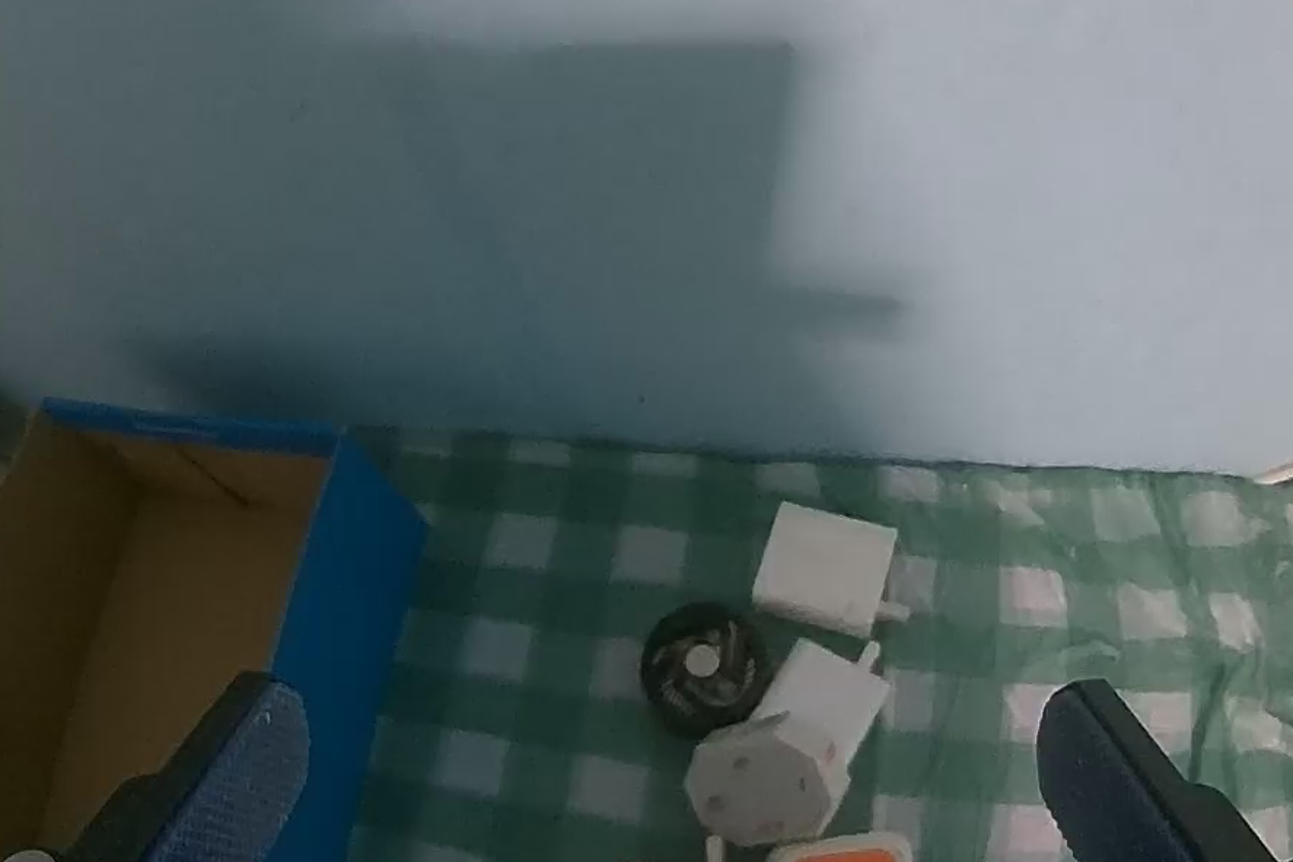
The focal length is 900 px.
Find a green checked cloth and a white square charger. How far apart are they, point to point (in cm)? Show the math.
Green checked cloth: at (1145, 661), depth: about 38.0 cm
White square charger: at (824, 569), depth: about 40.3 cm
Difference in the image plane: about 16.4 cm
Depth difference = 40.3 - 38.0 = 2.3 cm
Total distance = sqrt(difference in the image plane^2 + depth difference^2) = sqrt(16.4^2 + 2.3^2) = 16.6 cm
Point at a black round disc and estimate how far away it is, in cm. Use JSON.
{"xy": [703, 657], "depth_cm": 39.1}
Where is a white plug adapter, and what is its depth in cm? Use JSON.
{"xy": [773, 763], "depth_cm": 34.5}
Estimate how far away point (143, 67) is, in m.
0.277
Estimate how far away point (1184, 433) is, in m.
0.391
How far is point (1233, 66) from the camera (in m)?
0.219
